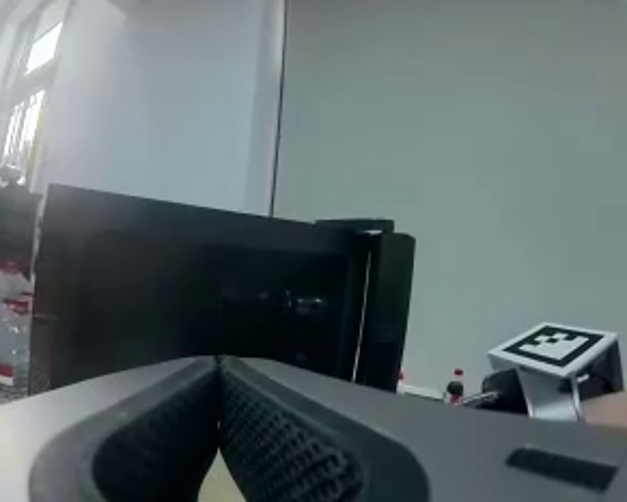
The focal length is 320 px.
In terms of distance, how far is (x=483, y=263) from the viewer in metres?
1.534

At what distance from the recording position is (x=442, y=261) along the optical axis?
1596mm

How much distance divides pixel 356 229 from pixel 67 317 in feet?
1.249

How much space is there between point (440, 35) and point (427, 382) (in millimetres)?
1754

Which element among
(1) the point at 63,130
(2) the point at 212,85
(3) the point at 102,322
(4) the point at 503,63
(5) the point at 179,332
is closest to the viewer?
(3) the point at 102,322

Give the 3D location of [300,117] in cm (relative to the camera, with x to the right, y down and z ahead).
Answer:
(-5.1, -77.6, 181.9)

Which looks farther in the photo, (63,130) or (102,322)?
(63,130)

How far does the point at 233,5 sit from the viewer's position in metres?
1.705

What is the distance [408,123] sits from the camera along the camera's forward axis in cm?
163.1

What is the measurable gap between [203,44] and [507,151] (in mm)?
1864

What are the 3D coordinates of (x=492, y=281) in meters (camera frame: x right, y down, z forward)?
(0.830, 0.151, 1.520)

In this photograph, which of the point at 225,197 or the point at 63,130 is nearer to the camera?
the point at 225,197

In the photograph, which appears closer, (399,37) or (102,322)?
(102,322)

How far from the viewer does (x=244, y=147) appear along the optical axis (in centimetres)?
166.6

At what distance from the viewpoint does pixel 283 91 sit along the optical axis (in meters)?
1.856

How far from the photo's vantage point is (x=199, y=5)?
179.7 centimetres

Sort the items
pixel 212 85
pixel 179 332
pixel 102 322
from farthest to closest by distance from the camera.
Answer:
1. pixel 212 85
2. pixel 179 332
3. pixel 102 322

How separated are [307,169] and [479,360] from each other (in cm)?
130.0

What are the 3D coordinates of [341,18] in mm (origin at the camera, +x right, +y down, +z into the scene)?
(245, -1393, 1730)

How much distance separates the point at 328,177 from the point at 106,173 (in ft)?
5.432

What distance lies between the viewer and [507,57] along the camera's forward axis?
4.738 ft

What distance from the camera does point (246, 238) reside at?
37.4 centimetres

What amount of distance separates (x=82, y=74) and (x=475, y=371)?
146.63 inches
